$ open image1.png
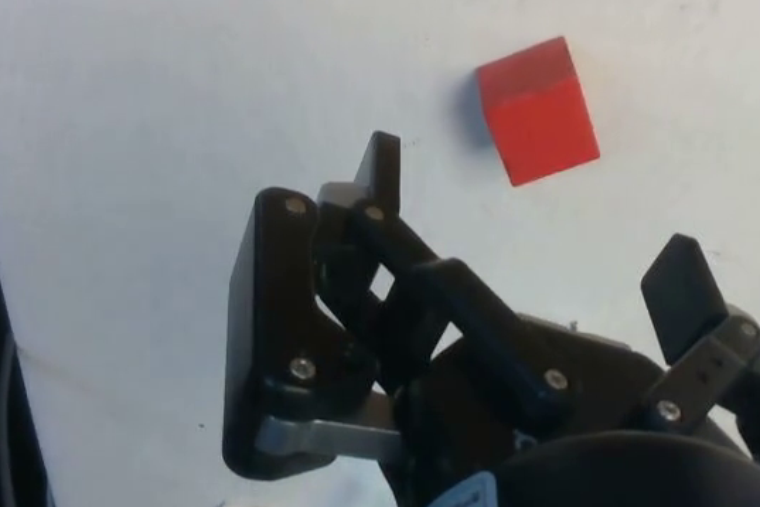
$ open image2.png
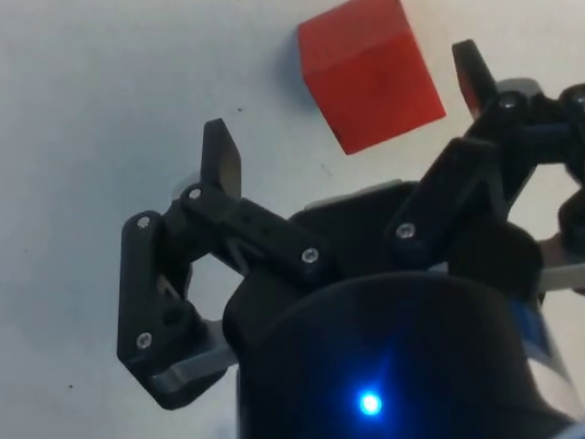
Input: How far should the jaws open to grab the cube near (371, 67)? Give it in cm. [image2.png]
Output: about 4.9 cm
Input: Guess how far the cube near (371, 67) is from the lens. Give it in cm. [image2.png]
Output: about 28.2 cm
